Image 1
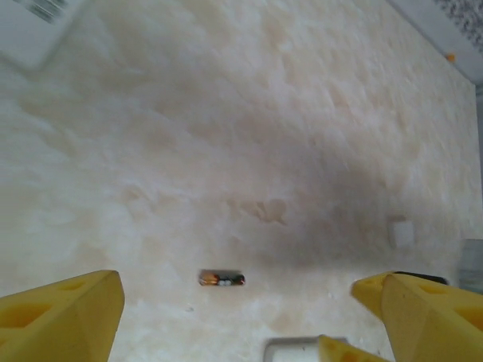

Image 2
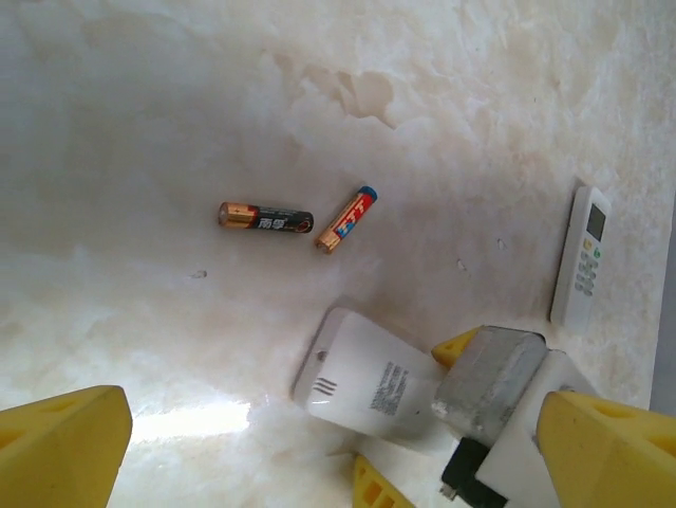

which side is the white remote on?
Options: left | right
right
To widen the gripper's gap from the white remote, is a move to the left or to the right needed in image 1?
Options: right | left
right
